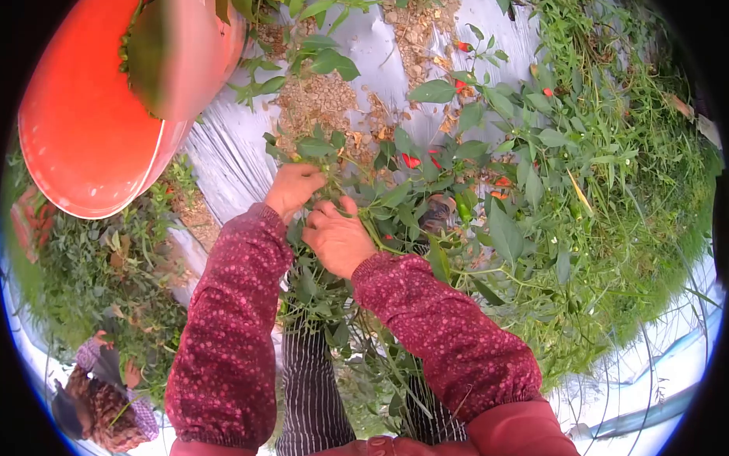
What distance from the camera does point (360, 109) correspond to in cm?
45.8

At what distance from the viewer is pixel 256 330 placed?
0.678 ft

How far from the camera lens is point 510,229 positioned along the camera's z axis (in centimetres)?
24.5

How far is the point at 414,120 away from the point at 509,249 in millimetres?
334

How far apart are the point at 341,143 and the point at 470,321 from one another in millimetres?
371

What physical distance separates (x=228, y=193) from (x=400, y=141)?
43.5 cm

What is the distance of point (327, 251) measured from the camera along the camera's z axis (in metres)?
0.333

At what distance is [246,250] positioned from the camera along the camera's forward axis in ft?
0.786

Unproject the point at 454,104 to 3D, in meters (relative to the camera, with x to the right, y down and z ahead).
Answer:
(0.185, -0.253, 0.423)

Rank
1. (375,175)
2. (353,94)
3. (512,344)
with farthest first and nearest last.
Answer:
1. (375,175)
2. (353,94)
3. (512,344)

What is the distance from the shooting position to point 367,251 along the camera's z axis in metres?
0.340

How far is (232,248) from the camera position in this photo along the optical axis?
0.246 m

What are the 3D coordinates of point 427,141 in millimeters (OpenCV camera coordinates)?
(133, -183, 476)

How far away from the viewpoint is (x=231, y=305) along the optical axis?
0.208m

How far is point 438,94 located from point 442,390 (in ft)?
1.352

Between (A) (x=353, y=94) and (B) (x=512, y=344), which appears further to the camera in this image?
(A) (x=353, y=94)

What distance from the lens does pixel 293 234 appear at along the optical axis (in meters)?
0.346

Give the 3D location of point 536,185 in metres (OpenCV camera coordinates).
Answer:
(0.220, -0.055, 0.247)

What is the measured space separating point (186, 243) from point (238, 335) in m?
0.723

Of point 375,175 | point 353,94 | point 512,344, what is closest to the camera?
point 512,344

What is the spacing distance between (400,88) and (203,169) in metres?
0.508
